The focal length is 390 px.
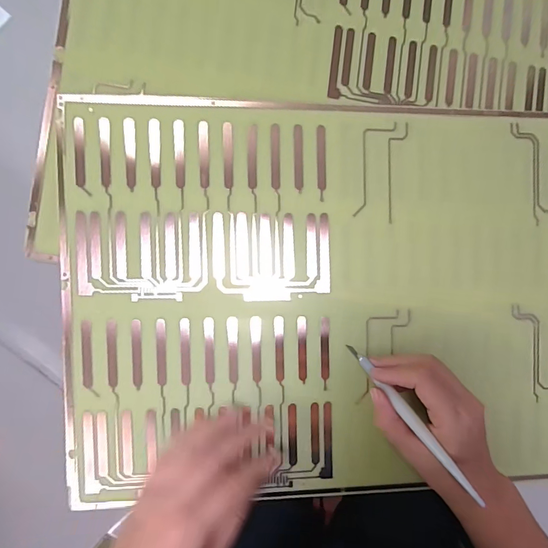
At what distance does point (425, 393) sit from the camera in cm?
25.4

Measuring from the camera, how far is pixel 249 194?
33.7cm

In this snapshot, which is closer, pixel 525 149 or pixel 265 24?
pixel 525 149

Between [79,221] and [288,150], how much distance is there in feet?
0.580

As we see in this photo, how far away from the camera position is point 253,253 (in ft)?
1.080

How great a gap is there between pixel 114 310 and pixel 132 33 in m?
0.230

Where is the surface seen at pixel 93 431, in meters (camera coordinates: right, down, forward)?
(-0.144, 0.130, 0.324)

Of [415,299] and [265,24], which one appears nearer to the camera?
[415,299]

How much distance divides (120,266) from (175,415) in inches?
5.07

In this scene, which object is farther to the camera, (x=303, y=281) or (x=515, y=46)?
(x=515, y=46)

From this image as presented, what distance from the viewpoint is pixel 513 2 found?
364 millimetres

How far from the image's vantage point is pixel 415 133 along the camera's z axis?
0.335 metres

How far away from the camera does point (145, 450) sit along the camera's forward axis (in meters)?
0.320

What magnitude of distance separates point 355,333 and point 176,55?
27.8 centimetres

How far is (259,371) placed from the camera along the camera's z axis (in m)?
0.323

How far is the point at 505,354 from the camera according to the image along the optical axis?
0.314 m

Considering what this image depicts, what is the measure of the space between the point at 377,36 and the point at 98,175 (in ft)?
0.876

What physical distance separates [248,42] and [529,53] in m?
0.256

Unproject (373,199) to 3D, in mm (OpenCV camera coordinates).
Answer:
(87, -62, 332)

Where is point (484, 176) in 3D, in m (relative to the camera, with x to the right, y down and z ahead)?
(0.187, -0.085, 0.331)

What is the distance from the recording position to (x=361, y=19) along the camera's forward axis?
0.367 meters
